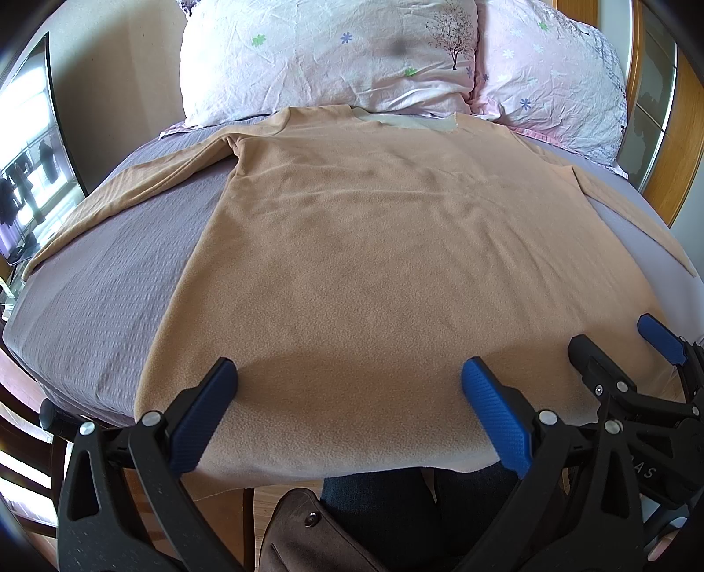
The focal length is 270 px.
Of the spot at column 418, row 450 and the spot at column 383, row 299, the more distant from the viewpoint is the spot at column 383, row 299.
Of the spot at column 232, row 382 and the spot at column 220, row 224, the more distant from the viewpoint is the spot at column 220, row 224.
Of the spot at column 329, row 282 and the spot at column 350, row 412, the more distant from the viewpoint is the spot at column 329, row 282.
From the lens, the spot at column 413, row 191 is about twenty-one centimetres away.
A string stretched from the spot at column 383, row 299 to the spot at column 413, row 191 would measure eleven centimetres.
